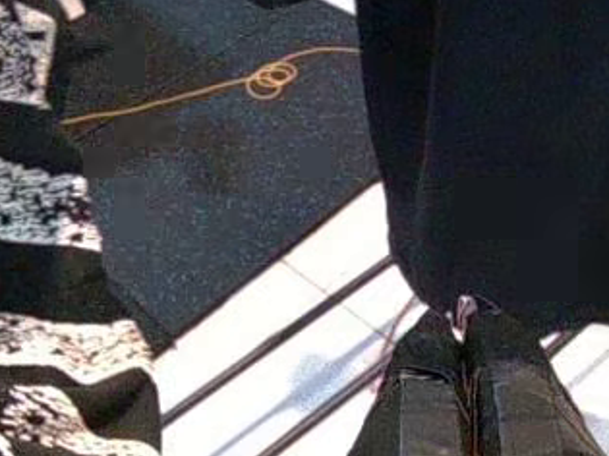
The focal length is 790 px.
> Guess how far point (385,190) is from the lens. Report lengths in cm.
Around 70.5 cm
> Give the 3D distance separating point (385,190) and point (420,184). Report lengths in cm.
Around 6.8 cm
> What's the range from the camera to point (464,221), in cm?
Around 63.5 cm
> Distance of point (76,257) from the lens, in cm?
Around 36.6 cm
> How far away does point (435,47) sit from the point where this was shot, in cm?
Around 52.1 cm
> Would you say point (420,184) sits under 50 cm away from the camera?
No
